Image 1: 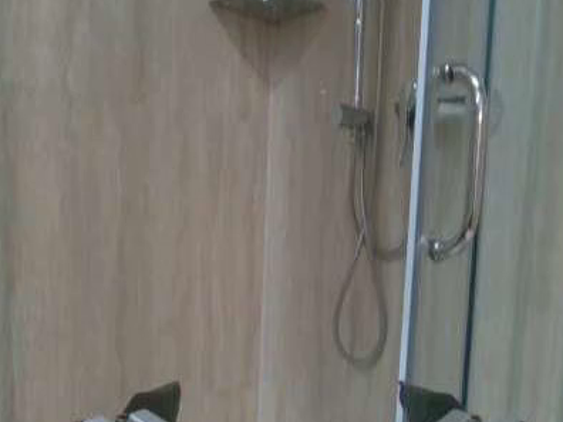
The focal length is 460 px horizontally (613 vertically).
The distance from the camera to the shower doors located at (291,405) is 123.4 centimetres.
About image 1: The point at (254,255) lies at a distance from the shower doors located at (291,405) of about 33.8 centimetres.
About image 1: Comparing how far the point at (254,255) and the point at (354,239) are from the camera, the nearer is the point at (354,239).
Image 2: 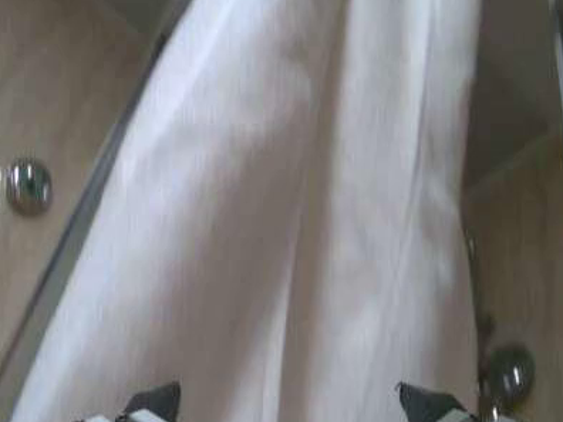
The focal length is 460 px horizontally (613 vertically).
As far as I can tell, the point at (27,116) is 101.1 centimetres from the camera.
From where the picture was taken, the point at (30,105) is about 102.0 centimetres away.
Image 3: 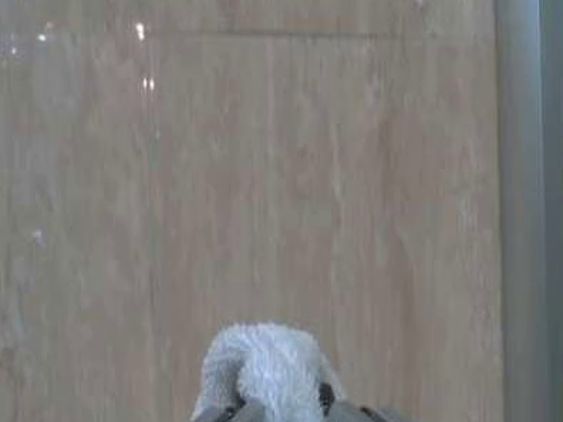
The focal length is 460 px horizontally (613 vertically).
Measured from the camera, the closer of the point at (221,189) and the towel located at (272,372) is the towel located at (272,372).
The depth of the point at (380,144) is 32.2 centimetres.
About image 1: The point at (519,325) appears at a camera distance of 81.1 centimetres.
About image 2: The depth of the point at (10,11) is 108.3 centimetres.
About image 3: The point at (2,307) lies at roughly 27.3 centimetres from the camera.
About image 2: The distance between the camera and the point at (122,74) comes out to 117.9 centimetres.
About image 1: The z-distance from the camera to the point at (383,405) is 101.8 centimetres.
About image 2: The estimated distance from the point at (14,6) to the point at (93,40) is 17.7 centimetres.
